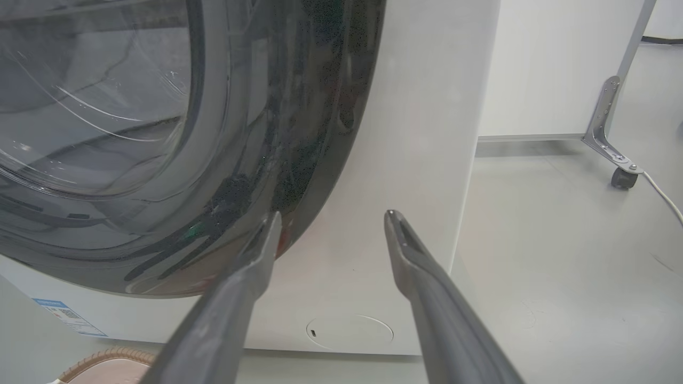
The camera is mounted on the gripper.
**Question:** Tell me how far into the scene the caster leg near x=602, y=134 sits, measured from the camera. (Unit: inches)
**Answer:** The caster leg near x=602, y=134 sits about 28 in away.

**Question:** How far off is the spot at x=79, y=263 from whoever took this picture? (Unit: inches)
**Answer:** Depth: 9 in.

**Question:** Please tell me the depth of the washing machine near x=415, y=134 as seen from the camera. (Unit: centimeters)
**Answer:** 18 cm from the camera.

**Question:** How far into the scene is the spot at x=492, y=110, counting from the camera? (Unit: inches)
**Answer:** Depth: 28 in.

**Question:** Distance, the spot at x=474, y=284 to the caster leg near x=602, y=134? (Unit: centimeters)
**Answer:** About 64 cm.

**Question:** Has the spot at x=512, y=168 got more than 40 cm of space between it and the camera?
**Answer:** Yes

